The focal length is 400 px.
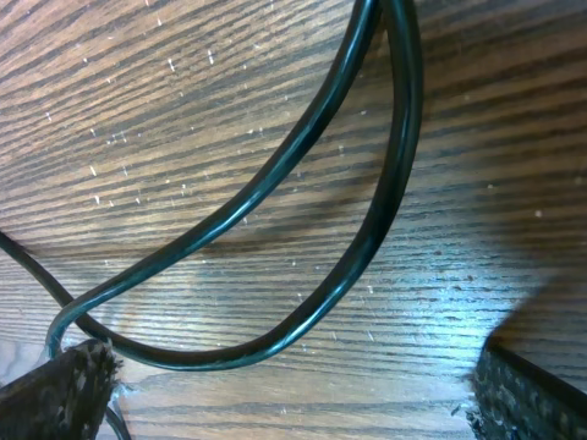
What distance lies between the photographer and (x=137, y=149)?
120mm

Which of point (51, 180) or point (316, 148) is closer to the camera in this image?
point (316, 148)

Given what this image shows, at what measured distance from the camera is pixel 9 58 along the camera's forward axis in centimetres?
12.9

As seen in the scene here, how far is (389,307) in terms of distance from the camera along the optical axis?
4.05 inches

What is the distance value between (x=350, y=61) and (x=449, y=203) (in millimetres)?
36

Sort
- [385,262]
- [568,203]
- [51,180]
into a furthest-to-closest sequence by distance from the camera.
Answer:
[51,180] → [385,262] → [568,203]

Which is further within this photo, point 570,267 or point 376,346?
point 376,346

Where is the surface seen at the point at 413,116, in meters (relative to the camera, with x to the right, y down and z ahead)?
(0.021, -0.018, 0.068)

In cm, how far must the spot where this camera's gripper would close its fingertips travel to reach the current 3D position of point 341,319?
2.2

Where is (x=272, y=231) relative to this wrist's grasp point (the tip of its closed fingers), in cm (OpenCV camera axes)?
(-0.7, -3.1, 1.5)

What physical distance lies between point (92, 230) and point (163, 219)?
0.129 ft

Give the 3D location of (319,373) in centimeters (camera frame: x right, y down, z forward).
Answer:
(0.8, 4.8, 12.5)

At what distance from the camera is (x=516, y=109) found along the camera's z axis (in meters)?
0.072

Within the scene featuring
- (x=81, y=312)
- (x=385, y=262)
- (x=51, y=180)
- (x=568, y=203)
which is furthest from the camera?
(x=51, y=180)

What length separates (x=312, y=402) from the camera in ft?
0.435

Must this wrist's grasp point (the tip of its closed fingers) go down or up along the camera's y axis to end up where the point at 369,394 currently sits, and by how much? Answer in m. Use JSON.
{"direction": "down", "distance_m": 0.018}

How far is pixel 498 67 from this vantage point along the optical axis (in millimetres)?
70

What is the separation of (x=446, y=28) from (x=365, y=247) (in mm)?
43

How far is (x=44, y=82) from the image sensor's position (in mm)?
127

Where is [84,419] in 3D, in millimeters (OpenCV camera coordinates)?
(-43, 41, 82)

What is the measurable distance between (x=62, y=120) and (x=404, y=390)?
0.136 m

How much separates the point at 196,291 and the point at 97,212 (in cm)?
4.7

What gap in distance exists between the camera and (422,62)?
0.224ft

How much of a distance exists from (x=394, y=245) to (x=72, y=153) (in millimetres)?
111

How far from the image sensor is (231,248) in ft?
0.392

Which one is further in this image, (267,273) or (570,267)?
(267,273)

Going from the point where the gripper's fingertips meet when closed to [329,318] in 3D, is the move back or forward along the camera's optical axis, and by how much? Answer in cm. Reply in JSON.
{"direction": "forward", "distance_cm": 1.9}
